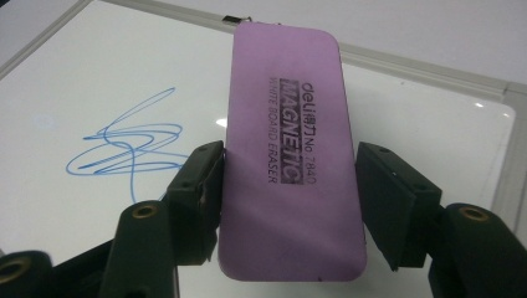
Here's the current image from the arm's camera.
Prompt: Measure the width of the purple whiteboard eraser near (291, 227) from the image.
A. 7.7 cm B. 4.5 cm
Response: B

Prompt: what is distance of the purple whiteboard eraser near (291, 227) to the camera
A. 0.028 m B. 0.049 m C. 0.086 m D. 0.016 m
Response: C

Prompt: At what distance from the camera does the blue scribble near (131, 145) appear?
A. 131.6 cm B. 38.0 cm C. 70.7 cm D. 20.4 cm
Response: D

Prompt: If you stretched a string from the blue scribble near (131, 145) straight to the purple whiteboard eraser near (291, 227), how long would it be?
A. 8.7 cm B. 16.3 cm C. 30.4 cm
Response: B

